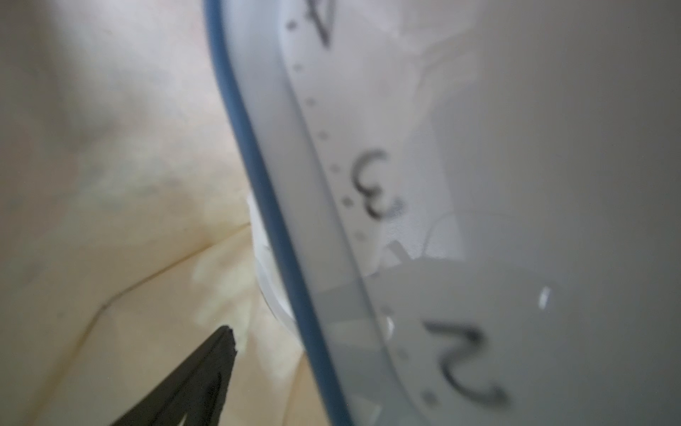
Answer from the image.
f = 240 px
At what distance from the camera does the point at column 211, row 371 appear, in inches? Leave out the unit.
3.1

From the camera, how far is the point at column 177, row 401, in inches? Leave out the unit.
2.5

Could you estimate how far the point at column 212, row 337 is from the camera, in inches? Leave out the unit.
3.4

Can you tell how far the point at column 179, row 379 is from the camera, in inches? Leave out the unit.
2.6

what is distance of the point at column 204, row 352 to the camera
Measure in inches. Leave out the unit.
3.1

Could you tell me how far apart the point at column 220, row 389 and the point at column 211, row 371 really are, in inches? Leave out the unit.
0.5

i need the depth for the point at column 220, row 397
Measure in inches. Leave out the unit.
3.4

